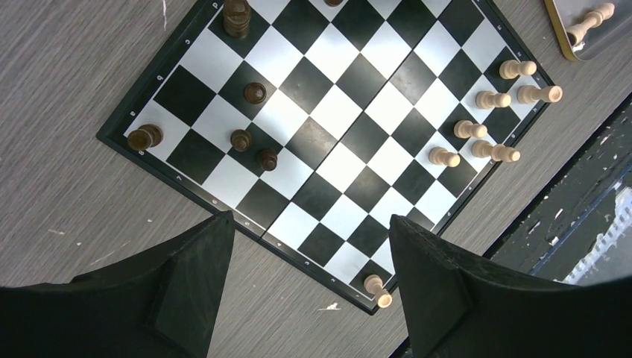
How much farther forward along the gripper's axis is the chessboard at (372, 70) than the fingertips? Spell it out. -> Fifteen centimetres
How much farther forward along the gripper's axis is the pale pawn at (468, 130) than the fingertips? Spell it out. -> Thirteen centimetres
What's the lateral misalignment of the pale pawn at (468, 130) relative to the jaws? Spell it out. -> Thirteen centimetres to the right
Looking at the image, how far left or right of the fingertips is the chessboard at (372, 70)? Spell it out. -> Five centimetres to the right
